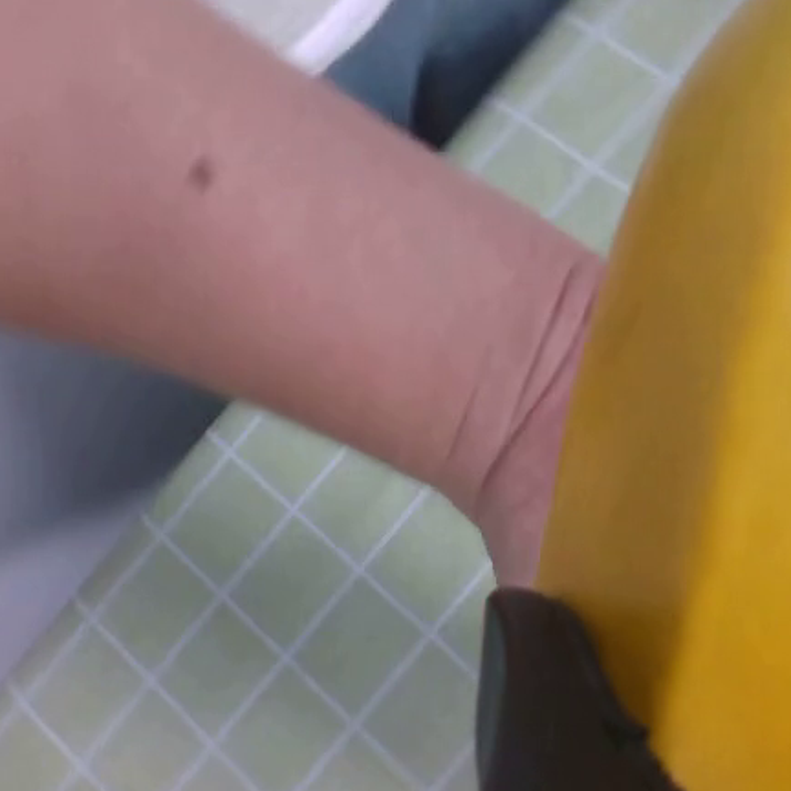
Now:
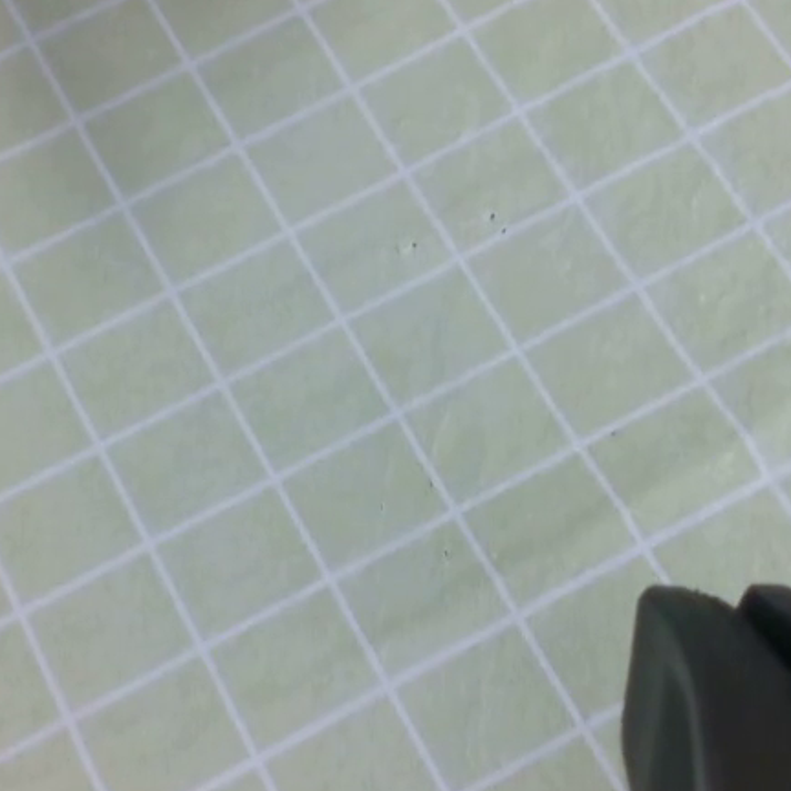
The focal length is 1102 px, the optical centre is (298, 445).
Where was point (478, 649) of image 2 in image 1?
out of view
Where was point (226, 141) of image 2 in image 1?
out of view
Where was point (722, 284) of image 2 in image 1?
out of view
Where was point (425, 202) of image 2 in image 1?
out of view
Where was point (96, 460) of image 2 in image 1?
out of view
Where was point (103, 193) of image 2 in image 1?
out of view
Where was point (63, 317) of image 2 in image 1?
out of view
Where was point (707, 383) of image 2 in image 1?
out of view
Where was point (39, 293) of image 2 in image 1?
out of view
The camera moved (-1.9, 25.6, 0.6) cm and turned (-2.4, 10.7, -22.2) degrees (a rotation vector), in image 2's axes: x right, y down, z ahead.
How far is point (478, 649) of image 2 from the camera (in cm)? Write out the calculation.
Match in image 1: out of view, so can't triangulate
Depth by eye: about 31.7 cm
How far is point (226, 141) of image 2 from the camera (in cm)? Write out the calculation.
Match in image 1: out of view, so can't triangulate
Depth by eye: about 37.1 cm
